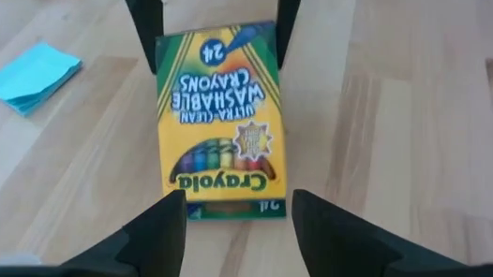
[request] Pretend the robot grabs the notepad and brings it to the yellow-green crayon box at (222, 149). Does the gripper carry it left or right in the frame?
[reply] right
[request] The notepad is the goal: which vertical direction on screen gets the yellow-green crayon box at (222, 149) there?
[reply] up
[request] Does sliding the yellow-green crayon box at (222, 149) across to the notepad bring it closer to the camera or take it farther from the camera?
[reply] farther
